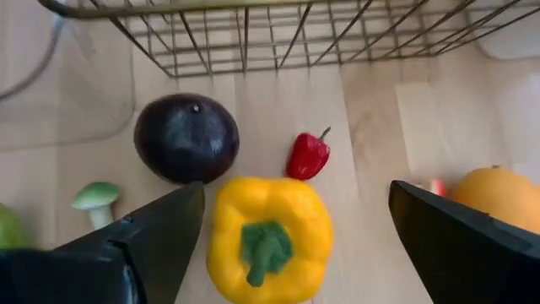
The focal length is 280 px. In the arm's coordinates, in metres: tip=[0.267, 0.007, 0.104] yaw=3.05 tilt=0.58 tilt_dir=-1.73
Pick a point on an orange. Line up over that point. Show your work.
Orange: pixel (498, 196)
Where the gripper would land: (287, 203)
Error right in the picture ≈ 0.151 m
Error up in the picture ≈ 0.007 m
Picture right, in the arm's axes = (cos(yaw), sin(yaw)) = (cos(3.05), sin(3.05)) = (-0.996, 0.091)
Picture up, in the arm's axes = (-sin(yaw), cos(yaw)) = (-0.091, -0.996)
Move = error right · picture right + error up · picture up = 0.151 · (-0.996, 0.091) + 0.007 · (-0.091, -0.996) = (-0.151, 0.007) m
Goal = tip + move = (0.267, 0.007) + (-0.151, 0.007) = (0.116, 0.014) m
Distance to move = √((-0.151)² + 0.007²) = 0.151 m
Lined up before moving (within 0.02 m)? 0.151 ≥ 0.02, so no
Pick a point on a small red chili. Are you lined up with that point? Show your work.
Small red chili: pixel (308, 155)
Where the gripper would land: (287, 203)
Error right in the picture ≈ 0.021 m
Error up in the picture ≈ 0.036 m
Picture right, in the arm's axes = (cos(yaw), sin(yaw)) = (cos(3.05), sin(3.05)) = (-0.996, 0.091)
Picture up, in the arm's axes = (-sin(yaw), cos(yaw)) = (-0.091, -0.996)
Move = error right · picture right + error up · picture up = 0.021 · (-0.996, 0.091) + 0.036 · (-0.091, -0.996) = (-0.024, -0.034) m
Goal = tip + move = (0.267, 0.007) + (-0.024, -0.034) = (0.243, -0.027) m
Distance to move = √((-0.024)² + (-0.034)²) = 0.042 m
Lined up (within 0.02 m)? 0.042 ≥ 0.02, so no
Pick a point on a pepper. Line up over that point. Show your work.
Pepper: pixel (269, 236)
Where the gripper would land: (287, 203)
Error right in the picture ≈ -0.008 m
Error up in the picture ≈ -0.017 m
Picture right, in the arm's axes = (cos(yaw), sin(yaw)) = (cos(3.05), sin(3.05)) = (-0.996, 0.091)
Picture up, in the arm's axes = (-sin(yaw), cos(yaw)) = (-0.091, -0.996)
Move = error right · picture right + error up · picture up = -0.008 · (-0.996, 0.091) + (-0.017) · (-0.091, -0.996) = (0.010, 0.016) m
Goal = tip + move = (0.267, 0.007) + (0.010, 0.016) = (0.277, 0.023) m
Distance to move = √(0.010² + 0.016²) = 0.019 m
Lined up before moving (within 0.02 m)? 0.019 < 0.02, so yes
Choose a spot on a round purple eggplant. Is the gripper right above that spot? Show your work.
Round purple eggplant: pixel (186, 138)
Where the gripper would land: (287, 203)
Error right in the picture ≈ -0.059 m
Error up in the picture ≈ 0.039 m
Picture right, in the arm's axes = (cos(yaw), sin(yaw)) = (cos(3.05), sin(3.05)) = (-0.996, 0.091)
Picture up, in the arm's axes = (-sin(yaw), cos(yaw)) = (-0.091, -0.996)
Move = error right · picture right + error up · picture up = -0.059 · (-0.996, 0.091) + 0.039 · (-0.091, -0.996) = (0.055, -0.044) m
Goal = tip + move = (0.267, 0.007) + (0.055, -0.044) = (0.322, -0.037) m
Distance to move = √(0.055² + (-0.044)²) = 0.070 m
Lined up (within 0.02 m)? 0.070 ≥ 0.02, so no
